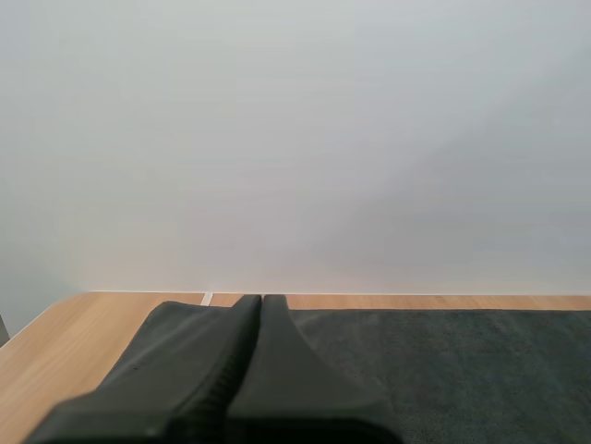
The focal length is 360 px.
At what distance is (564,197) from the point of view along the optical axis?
462 millimetres

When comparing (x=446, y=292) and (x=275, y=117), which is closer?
(x=275, y=117)

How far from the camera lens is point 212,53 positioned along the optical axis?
1.324 ft

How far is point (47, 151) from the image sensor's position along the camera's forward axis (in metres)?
0.453

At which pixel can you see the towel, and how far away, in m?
[452,369], 0.381 m

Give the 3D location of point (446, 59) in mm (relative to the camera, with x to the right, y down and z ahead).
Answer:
(164, -182, 403)

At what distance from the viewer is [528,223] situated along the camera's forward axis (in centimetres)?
47.7

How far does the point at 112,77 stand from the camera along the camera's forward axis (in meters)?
0.416

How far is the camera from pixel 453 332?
439 mm

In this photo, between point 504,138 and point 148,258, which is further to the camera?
point 148,258

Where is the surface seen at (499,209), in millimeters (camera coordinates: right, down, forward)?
(261, -14, 471)

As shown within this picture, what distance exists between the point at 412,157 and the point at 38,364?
493 mm

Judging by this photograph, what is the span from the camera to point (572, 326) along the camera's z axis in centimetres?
44.5

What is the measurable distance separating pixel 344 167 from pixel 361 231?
0.092 meters

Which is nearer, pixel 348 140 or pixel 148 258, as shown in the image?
pixel 348 140

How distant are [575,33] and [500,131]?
0.121m

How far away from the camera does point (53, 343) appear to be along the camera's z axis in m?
0.425

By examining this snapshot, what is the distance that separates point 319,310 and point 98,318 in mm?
292
